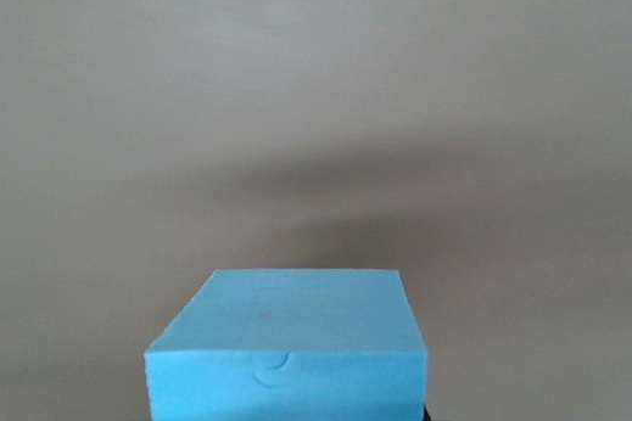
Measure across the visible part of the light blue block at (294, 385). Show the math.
Real span ≈ 6.4 cm
Edges: (147, 385), (425, 385)
Span in pixels = 425 - 147 = 278 px
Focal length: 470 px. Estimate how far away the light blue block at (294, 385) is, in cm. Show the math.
Depth = focal length · real span / span in pixels = 470 · 6.4 / 278 = 10.8 cm
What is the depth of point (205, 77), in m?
0.295
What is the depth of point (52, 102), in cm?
29.4
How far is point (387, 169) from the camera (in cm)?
32.0
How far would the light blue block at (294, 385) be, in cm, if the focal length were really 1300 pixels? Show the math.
Depth = focal length · real span / span in pixels = 1300 · 6.4 / 278 = 29.9 cm
